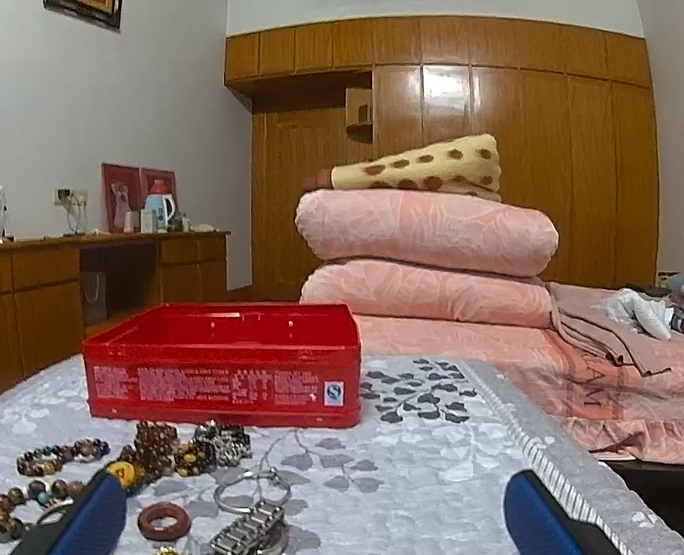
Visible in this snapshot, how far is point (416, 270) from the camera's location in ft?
3.632

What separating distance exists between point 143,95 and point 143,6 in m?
0.699

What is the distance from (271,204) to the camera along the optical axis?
4.274 m

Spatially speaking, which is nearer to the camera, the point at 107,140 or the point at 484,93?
the point at 107,140

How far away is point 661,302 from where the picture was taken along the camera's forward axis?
1.197 metres

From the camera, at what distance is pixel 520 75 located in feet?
10.427

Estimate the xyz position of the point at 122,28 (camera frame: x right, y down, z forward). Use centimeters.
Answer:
(-138.3, -171.1, 248.0)

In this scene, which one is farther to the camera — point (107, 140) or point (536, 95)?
point (536, 95)

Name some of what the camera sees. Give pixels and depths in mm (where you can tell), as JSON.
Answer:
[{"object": "brown ring", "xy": [164, 520]}, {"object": "red tin box", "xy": [223, 373], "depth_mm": 356}, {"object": "metal watch band", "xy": [242, 540]}]

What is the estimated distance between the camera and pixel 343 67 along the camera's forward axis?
351.4cm

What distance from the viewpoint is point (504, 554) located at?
19.8 cm

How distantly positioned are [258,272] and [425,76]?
234.7 centimetres

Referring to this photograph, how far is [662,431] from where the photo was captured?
741 mm

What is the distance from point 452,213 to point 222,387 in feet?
2.740

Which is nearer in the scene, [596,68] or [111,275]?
[111,275]

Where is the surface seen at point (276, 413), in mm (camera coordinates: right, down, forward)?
(-53, 110, 360)

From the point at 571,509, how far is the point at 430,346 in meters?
0.687

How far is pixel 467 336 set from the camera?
0.981m
